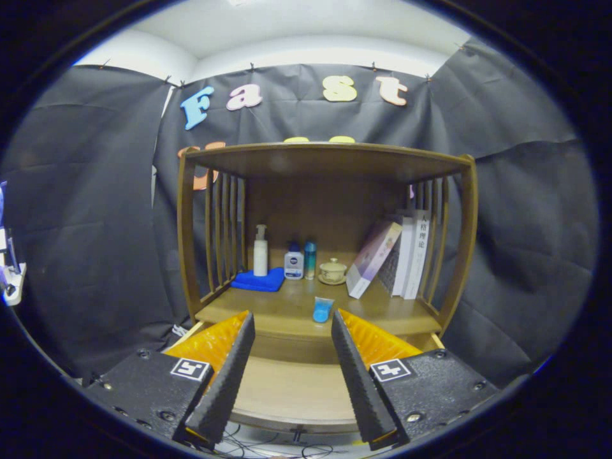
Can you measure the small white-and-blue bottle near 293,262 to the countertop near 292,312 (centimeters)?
22.8
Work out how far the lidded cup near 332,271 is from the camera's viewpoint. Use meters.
0.587
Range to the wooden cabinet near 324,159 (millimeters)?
383
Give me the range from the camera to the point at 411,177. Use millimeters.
479
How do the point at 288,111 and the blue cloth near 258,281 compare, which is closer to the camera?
blue cloth near 258,281
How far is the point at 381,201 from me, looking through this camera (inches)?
24.8
